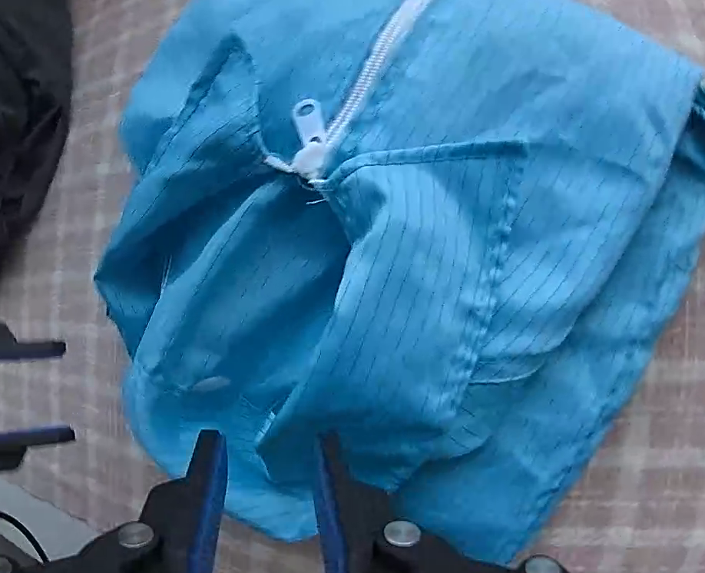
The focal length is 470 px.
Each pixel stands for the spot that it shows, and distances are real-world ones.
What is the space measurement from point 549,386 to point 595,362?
22mm

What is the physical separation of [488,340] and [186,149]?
0.152 meters

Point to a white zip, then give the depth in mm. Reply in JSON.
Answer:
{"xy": [394, 35], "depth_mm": 180}

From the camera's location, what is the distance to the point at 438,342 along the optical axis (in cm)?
16.7

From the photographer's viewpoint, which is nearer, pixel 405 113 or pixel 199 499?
pixel 199 499

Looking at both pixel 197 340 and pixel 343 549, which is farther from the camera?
pixel 197 340

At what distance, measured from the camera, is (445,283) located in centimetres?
16.8

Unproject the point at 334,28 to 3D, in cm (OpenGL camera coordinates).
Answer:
(-0.3, 11.5, -18.9)

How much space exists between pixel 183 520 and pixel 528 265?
0.471ft

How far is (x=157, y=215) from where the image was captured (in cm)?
21.1

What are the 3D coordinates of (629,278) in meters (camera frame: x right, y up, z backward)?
(0.114, 0.005, -0.169)

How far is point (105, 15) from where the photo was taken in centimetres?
33.4

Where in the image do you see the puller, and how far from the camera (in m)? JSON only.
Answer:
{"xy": [305, 116], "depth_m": 0.190}

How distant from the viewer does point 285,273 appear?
0.202m

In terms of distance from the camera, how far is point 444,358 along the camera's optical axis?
16.8cm

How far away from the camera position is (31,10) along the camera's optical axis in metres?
0.285

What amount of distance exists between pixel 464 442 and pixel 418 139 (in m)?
0.120

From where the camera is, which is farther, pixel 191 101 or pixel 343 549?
pixel 191 101

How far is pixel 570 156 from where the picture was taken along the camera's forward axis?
6.49 inches
